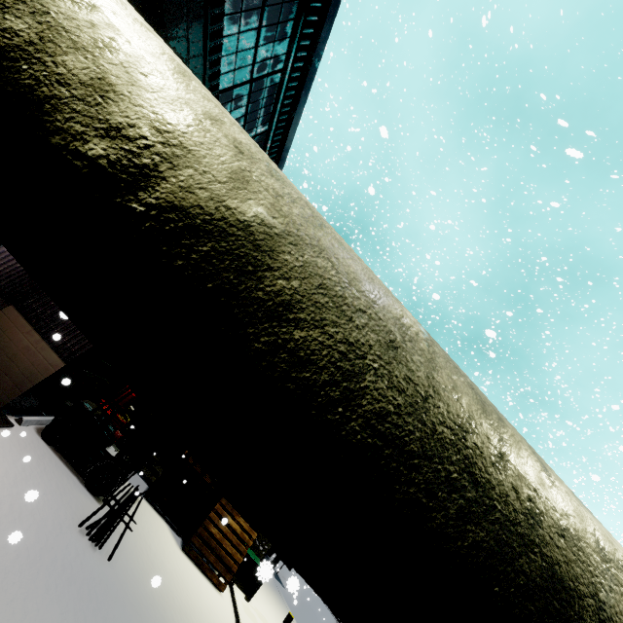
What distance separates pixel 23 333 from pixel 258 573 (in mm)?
8268

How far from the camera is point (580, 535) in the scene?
1038mm

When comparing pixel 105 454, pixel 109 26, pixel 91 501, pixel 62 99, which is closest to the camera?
pixel 62 99

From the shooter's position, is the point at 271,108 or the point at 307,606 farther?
the point at 307,606

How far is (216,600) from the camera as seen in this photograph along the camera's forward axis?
375 inches

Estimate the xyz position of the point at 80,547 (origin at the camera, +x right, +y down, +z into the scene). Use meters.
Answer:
(-4.35, 4.45, 5.87)

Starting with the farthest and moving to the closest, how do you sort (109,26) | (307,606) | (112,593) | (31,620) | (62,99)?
1. (307,606)
2. (112,593)
3. (31,620)
4. (109,26)
5. (62,99)

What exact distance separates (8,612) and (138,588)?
3466 mm

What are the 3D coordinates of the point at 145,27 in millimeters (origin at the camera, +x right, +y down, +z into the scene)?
(-625, -1068, 1173)

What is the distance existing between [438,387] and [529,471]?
448 millimetres

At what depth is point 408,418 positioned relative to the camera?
0.93 metres

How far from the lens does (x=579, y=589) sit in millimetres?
943

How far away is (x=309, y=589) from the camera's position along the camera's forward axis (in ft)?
112

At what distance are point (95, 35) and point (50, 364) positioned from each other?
8985 mm

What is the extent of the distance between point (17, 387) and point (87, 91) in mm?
9189

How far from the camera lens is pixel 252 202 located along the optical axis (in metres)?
0.99

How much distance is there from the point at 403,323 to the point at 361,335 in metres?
0.23

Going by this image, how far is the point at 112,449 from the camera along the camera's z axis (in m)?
12.2

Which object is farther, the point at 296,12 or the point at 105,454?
the point at 105,454

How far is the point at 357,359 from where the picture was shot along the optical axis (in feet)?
3.06

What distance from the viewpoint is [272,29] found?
4.32m

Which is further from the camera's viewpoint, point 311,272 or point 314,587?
point 314,587

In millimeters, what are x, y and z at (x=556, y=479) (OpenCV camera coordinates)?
(926, 635, 1178)
